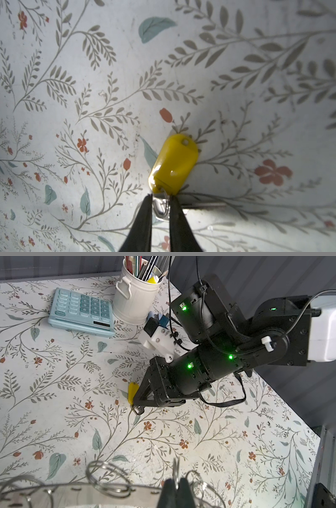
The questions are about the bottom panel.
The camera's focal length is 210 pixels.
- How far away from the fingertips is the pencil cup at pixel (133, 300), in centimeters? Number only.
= 43.9
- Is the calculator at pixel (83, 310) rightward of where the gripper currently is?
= Nope.
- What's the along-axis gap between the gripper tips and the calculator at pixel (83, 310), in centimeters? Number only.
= 39.4
